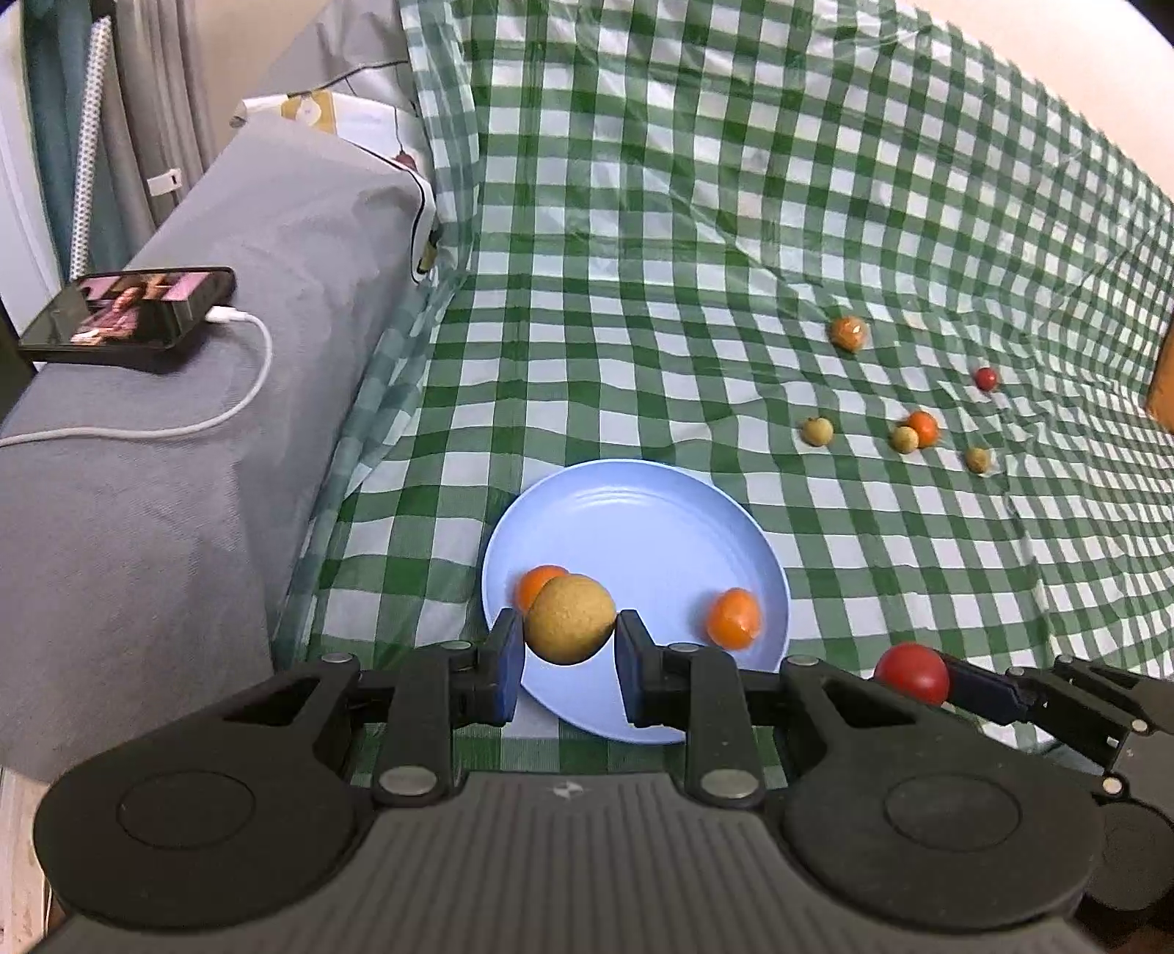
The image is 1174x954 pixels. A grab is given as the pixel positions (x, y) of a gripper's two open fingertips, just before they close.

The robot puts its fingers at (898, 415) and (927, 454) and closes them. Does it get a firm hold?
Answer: Yes

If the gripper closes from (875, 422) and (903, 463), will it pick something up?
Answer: No

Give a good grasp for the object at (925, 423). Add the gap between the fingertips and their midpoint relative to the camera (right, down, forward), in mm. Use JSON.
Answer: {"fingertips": [[898, 415], [927, 454]], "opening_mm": 53, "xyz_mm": [343, -57, 475]}

